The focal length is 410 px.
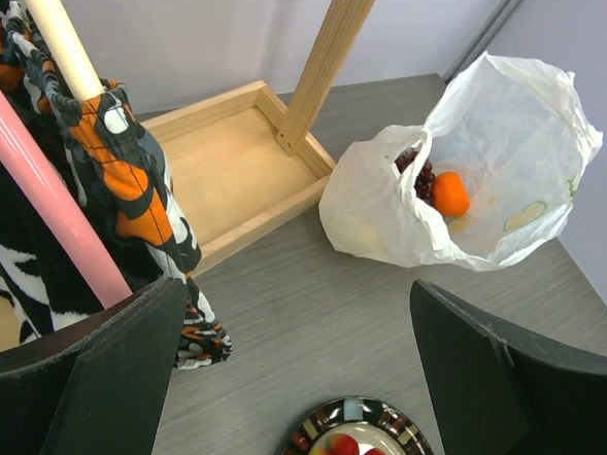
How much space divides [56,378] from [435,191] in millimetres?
723

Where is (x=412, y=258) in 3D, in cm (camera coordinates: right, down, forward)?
(13.2, 3.8, 48.6)

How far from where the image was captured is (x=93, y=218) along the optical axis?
207 mm

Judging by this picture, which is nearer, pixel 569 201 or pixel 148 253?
pixel 148 253

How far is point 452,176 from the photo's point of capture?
72.7 cm

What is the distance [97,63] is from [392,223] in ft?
1.534

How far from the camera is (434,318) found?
0.122m

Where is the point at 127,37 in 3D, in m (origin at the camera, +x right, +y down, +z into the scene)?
(-0.243, -0.262, 0.559)

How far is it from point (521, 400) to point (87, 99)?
0.554 feet

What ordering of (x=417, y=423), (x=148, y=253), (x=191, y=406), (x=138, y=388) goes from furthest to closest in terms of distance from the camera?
(x=417, y=423) → (x=191, y=406) → (x=148, y=253) → (x=138, y=388)

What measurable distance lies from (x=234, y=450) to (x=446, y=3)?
845 millimetres

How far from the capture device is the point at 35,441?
66mm

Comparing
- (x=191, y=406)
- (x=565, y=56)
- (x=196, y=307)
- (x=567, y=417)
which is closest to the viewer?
(x=567, y=417)

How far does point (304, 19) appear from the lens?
2.192ft

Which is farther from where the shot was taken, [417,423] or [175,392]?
[417,423]

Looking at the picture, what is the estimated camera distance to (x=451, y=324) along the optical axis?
0.108m

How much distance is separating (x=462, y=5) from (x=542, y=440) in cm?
92.0

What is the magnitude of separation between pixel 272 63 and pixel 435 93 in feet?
1.391

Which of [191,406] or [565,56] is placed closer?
[191,406]

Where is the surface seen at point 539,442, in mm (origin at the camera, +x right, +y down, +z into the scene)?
(42, 38, 70)

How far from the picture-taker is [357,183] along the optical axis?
53.6 cm

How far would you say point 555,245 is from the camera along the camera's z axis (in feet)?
2.671

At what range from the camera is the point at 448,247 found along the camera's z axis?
43.1 cm
